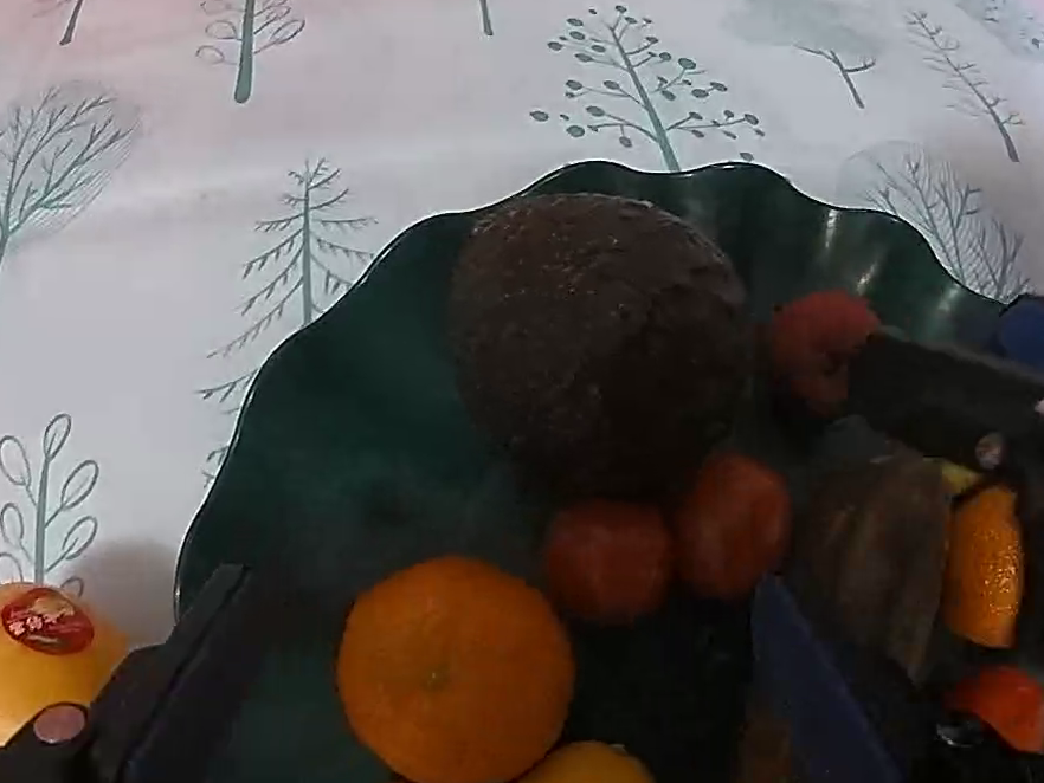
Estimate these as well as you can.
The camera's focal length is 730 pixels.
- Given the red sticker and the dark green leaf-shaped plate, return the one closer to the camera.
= red sticker
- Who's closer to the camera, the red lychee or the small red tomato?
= small red tomato
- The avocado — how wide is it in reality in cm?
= 6.0
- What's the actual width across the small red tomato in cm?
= 2.6
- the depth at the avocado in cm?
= 13.0
